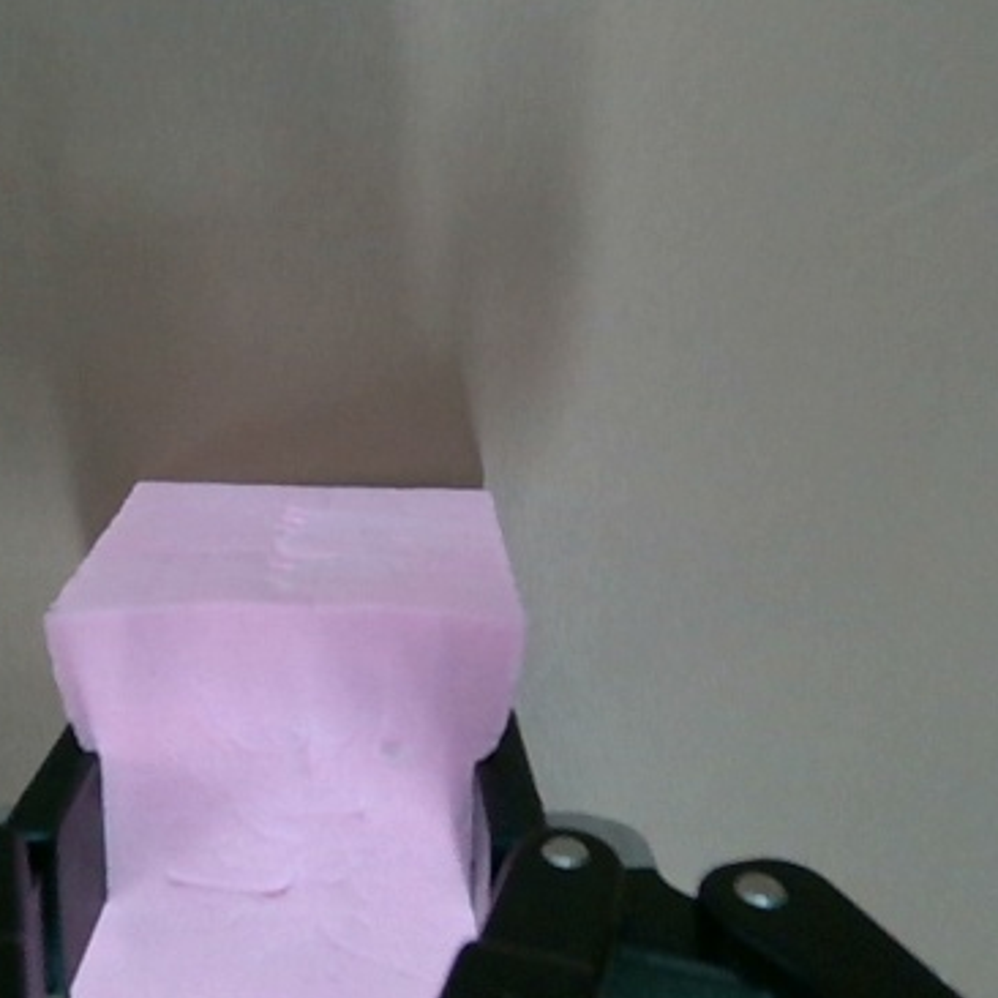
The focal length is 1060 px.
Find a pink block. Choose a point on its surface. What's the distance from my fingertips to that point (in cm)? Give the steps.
Where the fingertips would meet: at (294, 798), depth: about 16.4 cm
Pink block: at (287, 661), depth: about 13.5 cm
Ahead = object depth - fingertip depth = 13.5 - 16.4 = -2.9 cm
Right of the fingertips: about 0.1 cm
Down from the fingertips: about -2.9 cm
Straight-line distance = sqrt(ahead^2 + right^2 + down^2) = sqrt((-2.9)^2 + 0.1^2 + (-2.9)^2) = 4.1 cm
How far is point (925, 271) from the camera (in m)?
0.187
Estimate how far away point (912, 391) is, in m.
0.193
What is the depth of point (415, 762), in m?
0.140
